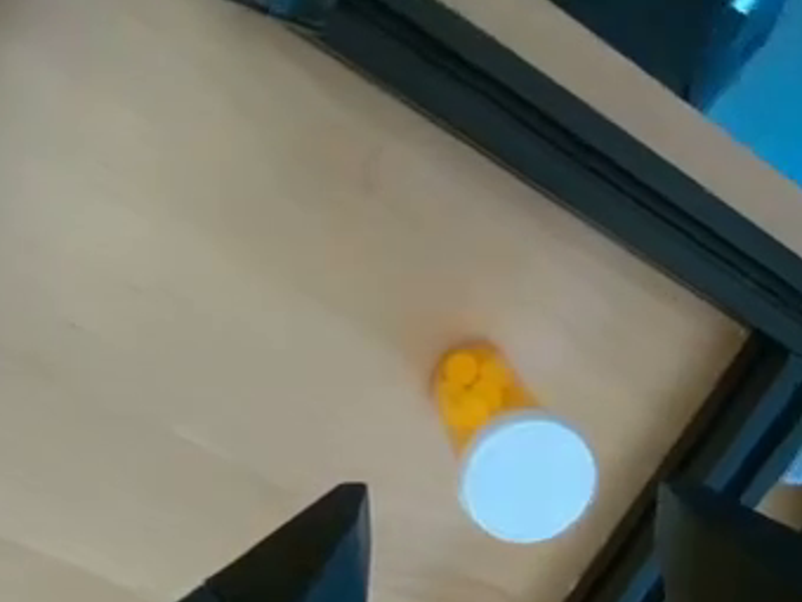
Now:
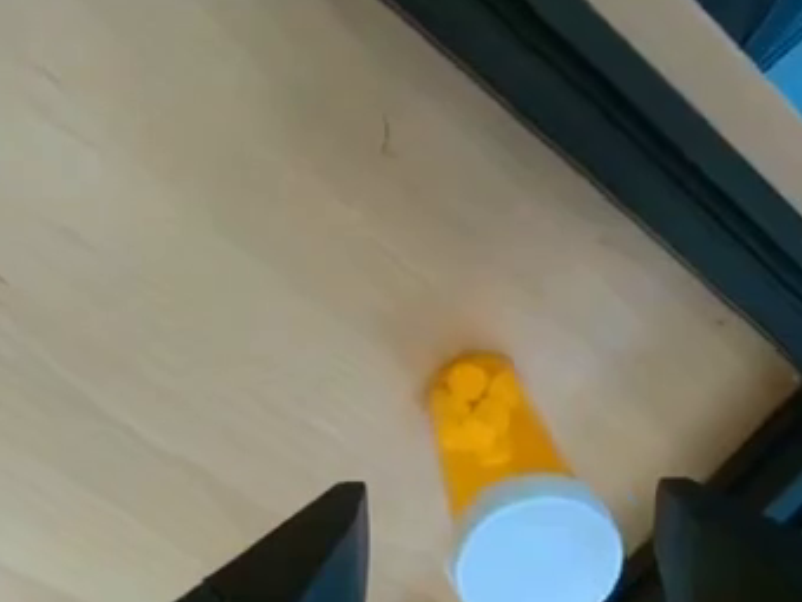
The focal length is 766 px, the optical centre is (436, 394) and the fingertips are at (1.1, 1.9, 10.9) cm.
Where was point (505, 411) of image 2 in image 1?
[497, 389]
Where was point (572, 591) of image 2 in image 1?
[558, 499]
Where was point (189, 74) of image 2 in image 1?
[208, 145]
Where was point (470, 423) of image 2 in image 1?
[468, 401]
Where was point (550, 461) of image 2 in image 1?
[532, 405]
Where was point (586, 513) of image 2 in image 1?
[560, 431]
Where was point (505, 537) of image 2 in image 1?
[499, 458]
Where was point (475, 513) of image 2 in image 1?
[472, 444]
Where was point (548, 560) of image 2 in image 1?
[536, 473]
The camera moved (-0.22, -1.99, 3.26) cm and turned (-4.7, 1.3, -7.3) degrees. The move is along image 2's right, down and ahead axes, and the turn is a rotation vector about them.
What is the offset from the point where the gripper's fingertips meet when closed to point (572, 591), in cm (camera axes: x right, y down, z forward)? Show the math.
Same point in image 1: (558, 499)
Lens distortion: small
Without the rotation = (558, 499) rotated by (4.7, -1.3, 7.3) degrees = (529, 449)
Parallax in y = 449 - 591 = -142 px
Pixels from centre = 449 - 394 = 55 px
Depth = (focal length * move down - pixels from centre * move ahead) / parallax = (766 * (-1.99) - 55 * 3.26) / (-142) = (-1524.34 - 179.3) / (-142) = -1703.64 / (-142) = 12.0 cm
Right of the camera = (x - centre x) * depth / focal length = (572 - 436) * 12.0 / 766 = 2.1 cm
Down from the camera = (y - centre y) * depth / focal length = (591 - 394) * 12.0 / 766 = 3.1 cm
Offset = (right, down, depth) - fingertips = (2.1, 3.1, 12.0) - (1.1, 1.9, 10.9) = (1.0, 1.2, 1.1) cm
Between the fingers? maybe
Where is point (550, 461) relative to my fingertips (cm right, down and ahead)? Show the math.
Same point in image 1: (532, 405)
Lens distortion: small
Without the rotation = (532, 405) rotated by (4.7, -1.3, 7.3) degrees = (516, 353)
Parallax in y = 353 - 461 = -108 px
Pixels from centre = 353 - 394 = -41 px
Depth = (focal length * move down - pixels from centre * move ahead) / parallax = (766 * (-1.99) - (-41) * 3.26) / (-108) = (-1524.34 - (-133.66)) / (-108) = -1390.68 / (-108) = 12.9 cm
Right of the camera = (x - centre x) * depth / focal length = (550 - 436) * 12.9 / 766 = 1.9 cm
Down from the camera = (y - centre y) * depth / focal length = (461 - 394) * 12.9 / 766 = 1.1 cm
Offset = (right, down, depth) - fingertips = (1.9, 1.1, 12.9) - (1.1, 1.9, 10.9) = (0.8, -0.8, 2.0) cm
Between the fingers? no
